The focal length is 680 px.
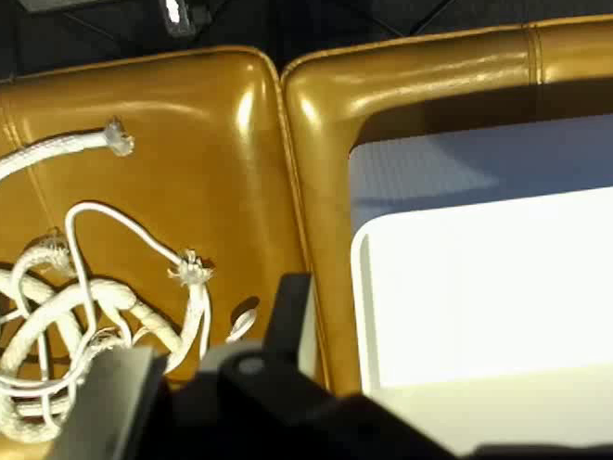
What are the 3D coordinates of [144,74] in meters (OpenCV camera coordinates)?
(-0.127, -0.123, 0.556)

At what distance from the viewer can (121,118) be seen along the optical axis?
0.56m

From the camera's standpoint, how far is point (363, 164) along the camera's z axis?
523mm

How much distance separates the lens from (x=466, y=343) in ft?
2.15

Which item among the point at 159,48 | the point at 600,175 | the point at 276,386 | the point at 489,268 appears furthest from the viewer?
the point at 159,48

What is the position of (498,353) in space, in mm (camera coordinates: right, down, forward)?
(190, 123, 660)

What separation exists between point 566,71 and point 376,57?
16.2 centimetres

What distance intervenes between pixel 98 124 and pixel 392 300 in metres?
0.30

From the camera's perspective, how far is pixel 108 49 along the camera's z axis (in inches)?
49.41

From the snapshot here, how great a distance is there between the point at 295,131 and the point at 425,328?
231 millimetres

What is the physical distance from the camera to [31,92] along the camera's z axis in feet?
1.86

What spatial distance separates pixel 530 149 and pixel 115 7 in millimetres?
935

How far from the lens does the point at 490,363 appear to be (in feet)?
2.18

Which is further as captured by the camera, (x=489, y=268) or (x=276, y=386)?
(x=489, y=268)

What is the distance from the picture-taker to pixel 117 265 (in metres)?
0.62

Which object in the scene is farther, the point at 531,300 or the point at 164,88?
the point at 531,300

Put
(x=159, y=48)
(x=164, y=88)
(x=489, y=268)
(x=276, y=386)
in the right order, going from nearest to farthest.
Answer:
(x=276, y=386) < (x=164, y=88) < (x=489, y=268) < (x=159, y=48)

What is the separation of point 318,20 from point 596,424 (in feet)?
2.81

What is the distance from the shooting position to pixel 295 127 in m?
0.56

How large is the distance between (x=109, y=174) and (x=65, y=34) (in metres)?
0.77

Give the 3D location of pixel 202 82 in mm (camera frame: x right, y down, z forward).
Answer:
(-81, -117, 549)

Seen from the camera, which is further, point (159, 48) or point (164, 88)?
point (159, 48)

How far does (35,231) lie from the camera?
61.2cm
